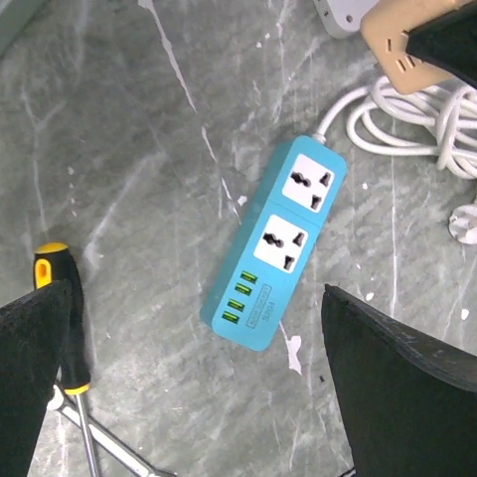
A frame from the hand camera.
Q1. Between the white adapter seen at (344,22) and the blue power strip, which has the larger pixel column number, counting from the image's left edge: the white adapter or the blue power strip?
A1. the white adapter

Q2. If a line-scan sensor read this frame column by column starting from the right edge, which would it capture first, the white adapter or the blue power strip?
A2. the white adapter

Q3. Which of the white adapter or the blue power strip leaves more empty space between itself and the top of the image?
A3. the blue power strip

